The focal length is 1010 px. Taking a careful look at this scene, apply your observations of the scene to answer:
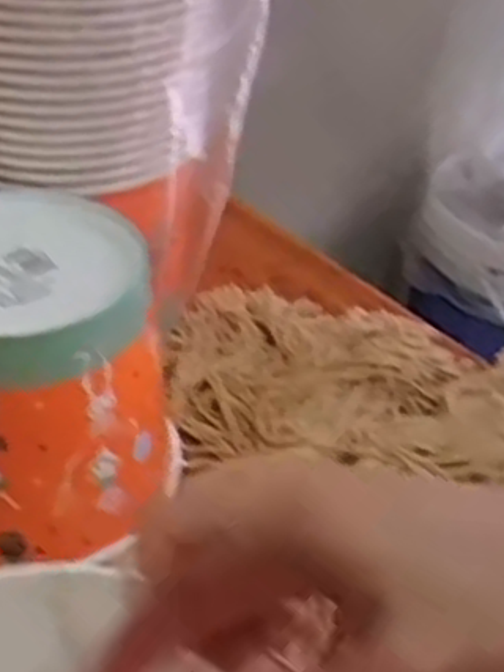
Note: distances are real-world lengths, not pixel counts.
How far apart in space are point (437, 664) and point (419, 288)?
1.31 meters

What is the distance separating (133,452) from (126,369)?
4.8cm

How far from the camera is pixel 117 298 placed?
466 millimetres

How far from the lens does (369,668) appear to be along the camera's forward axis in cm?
24.2

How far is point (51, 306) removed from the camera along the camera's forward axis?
458mm

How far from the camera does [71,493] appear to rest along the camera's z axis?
476mm

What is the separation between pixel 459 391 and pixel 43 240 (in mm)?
242

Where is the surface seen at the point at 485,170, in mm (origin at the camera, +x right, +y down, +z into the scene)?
(323, -230, 1420)

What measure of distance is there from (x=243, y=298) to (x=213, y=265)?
7.0cm

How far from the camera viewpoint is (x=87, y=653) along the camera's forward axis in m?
0.35

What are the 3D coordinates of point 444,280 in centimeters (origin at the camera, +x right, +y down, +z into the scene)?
(27.8, -8.0, 148.0)

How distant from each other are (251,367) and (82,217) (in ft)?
0.51

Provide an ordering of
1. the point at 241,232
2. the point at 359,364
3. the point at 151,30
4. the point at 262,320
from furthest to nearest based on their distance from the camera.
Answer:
the point at 241,232 > the point at 262,320 > the point at 359,364 > the point at 151,30

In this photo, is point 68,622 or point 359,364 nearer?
point 68,622

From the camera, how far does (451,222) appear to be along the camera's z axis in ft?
4.63

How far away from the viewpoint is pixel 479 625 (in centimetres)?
24.6

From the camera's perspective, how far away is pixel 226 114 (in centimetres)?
56.7

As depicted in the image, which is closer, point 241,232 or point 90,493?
point 90,493

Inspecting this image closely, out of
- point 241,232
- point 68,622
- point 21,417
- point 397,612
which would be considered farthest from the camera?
point 241,232

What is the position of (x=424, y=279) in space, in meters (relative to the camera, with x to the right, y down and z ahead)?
(0.253, -0.084, 1.507)

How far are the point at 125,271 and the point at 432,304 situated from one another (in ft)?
3.57

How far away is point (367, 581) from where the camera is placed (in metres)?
0.25
